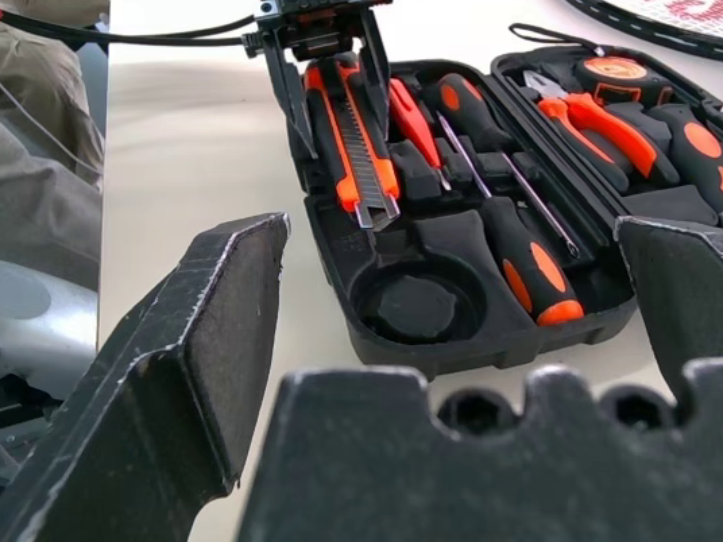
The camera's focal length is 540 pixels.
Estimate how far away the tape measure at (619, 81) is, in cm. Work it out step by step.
True size ≈ 6.5 cm
Edge pixels: (577, 79), (669, 84)
Size in pixels = √((669 - 577)² + (84 - 79)²) = 92 px
Distance from the camera = focal length × true size / size in pixels = 540 × 6.5 / 92 = 38.2 cm
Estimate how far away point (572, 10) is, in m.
0.588
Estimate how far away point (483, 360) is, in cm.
20.6
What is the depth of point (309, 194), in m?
0.265
